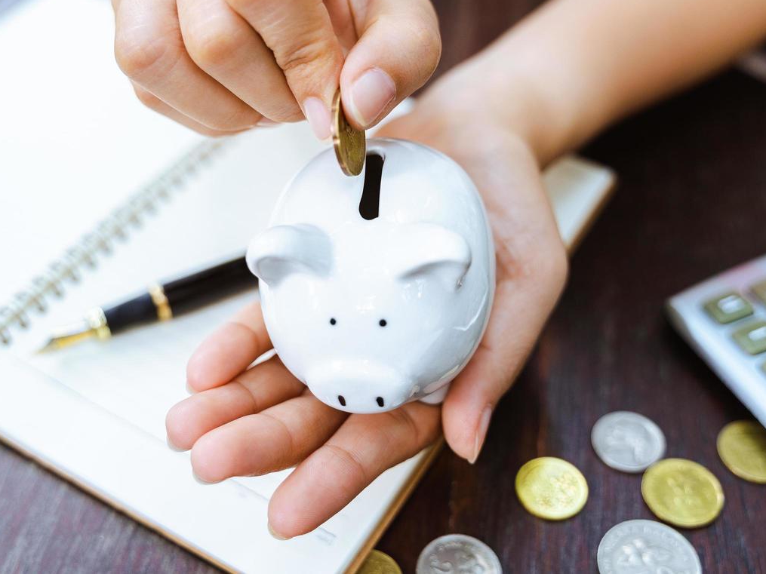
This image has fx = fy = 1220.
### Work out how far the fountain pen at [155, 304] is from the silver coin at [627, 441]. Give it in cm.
14.3 centimetres.

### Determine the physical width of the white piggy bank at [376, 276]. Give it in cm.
6.1 centimetres.

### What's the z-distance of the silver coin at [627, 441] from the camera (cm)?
34.6 centimetres.

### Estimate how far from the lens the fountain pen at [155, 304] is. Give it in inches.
14.4 inches.

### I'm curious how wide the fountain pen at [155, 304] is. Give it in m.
0.012 metres.

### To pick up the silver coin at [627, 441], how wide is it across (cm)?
2.1 centimetres.

